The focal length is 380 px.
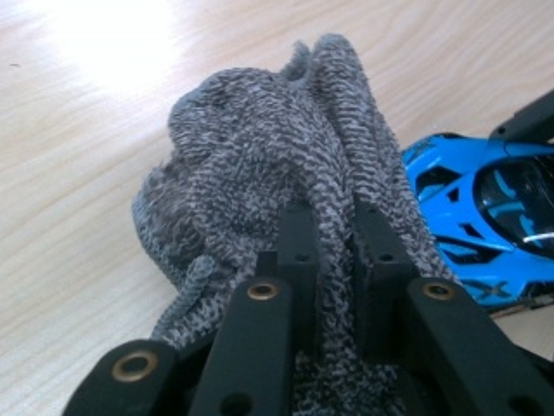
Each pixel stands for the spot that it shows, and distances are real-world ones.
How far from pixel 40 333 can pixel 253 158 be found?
125mm

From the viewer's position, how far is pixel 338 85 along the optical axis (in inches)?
4.18

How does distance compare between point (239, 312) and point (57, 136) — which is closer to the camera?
point (239, 312)

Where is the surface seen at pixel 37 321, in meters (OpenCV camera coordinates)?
(-0.099, 0.047, 0.158)

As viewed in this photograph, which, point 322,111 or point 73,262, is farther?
point 73,262

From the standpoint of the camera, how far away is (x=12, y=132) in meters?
0.202

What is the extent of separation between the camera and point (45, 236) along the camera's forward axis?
6.95 inches

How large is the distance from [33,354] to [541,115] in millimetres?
226

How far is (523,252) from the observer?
0.120m

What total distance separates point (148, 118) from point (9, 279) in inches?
4.14

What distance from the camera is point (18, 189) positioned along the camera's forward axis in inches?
7.35

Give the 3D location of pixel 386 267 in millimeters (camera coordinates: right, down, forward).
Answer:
(21, 11, 71)

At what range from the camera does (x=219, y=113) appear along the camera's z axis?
11.2 centimetres

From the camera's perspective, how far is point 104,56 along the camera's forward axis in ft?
0.776

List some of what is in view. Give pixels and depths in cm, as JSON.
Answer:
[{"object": "cloth", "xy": [270, 148], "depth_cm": 9.6}]

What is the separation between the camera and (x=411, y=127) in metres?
0.235

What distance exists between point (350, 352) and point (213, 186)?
0.053 m

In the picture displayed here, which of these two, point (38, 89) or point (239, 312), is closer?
point (239, 312)
